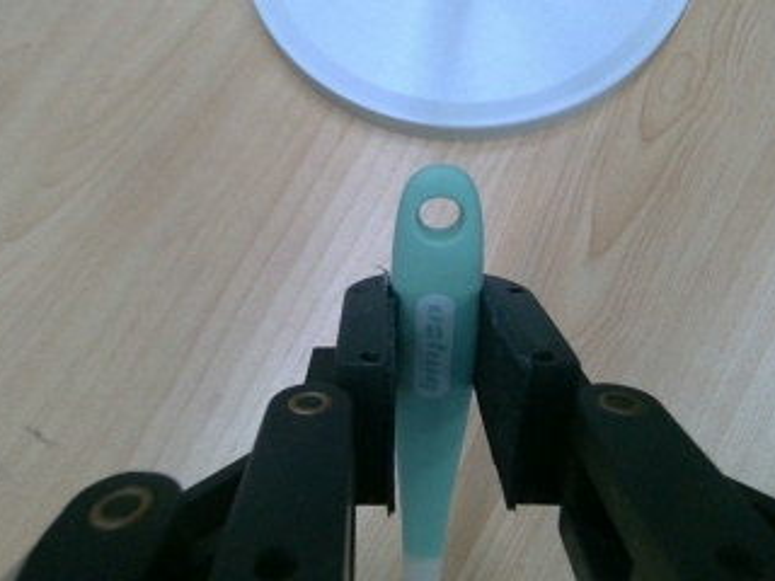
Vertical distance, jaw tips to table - 103 millimetres.
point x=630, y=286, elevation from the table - 0 millimetres.
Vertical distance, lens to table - 215 millimetres.
